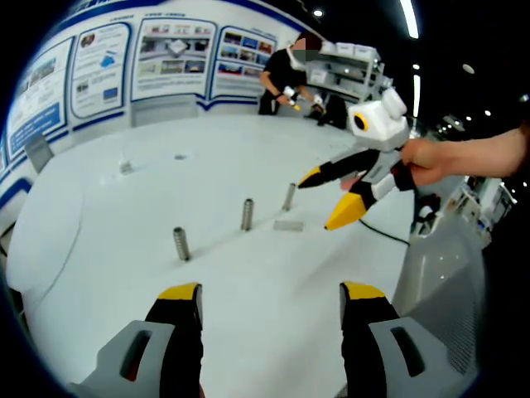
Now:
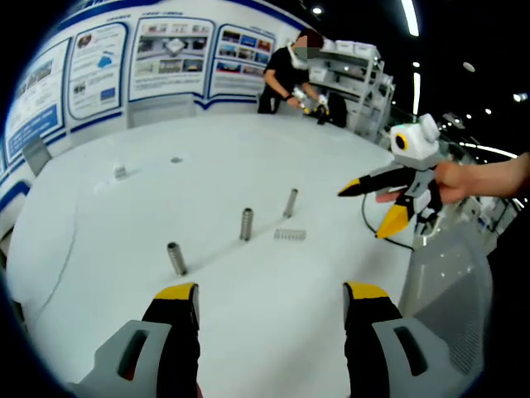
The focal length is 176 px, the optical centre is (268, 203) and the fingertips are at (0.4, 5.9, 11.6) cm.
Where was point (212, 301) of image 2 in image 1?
[216, 291]
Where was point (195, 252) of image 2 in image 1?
[198, 239]
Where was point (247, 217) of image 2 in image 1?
[248, 208]
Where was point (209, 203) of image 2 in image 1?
[211, 195]
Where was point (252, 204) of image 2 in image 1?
[253, 195]
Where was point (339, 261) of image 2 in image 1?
[336, 254]
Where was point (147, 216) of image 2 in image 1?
[152, 207]
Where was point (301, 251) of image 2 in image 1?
[300, 242]
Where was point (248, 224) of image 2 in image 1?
[249, 214]
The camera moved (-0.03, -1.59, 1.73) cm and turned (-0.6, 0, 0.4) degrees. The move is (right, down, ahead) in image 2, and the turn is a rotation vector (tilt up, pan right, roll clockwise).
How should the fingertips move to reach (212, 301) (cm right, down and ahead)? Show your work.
In image 1: (216, 291)
Lens distortion: too large to triangulate
Estimated depth ≈ 18.2 cm
Right of the camera ≈ -6.8 cm
Down from the camera ≈ 11.9 cm
Offset = (right, down, depth) − fingertips = (-6.8, 11.9, 18.2) − (0.4, 5.9, 11.6) = (-7.2, 6.0, 6.6) cm
If I closed now, would that point be between the fingertips? no
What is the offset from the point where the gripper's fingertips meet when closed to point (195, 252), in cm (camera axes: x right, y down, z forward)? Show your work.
In image 1: (198, 239)
Lens distortion: too large to triangulate
Estimated depth ≈ 23.2 cm
Right of the camera ≈ -10.6 cm
Down from the camera ≈ 7.1 cm
Offset = (right, down, depth) − fingertips = (-10.6, 7.1, 23.2) − (0.4, 5.9, 11.6) = (-11.0, 1.2, 11.6) cm
If I closed now, would that point be between the fingertips? no
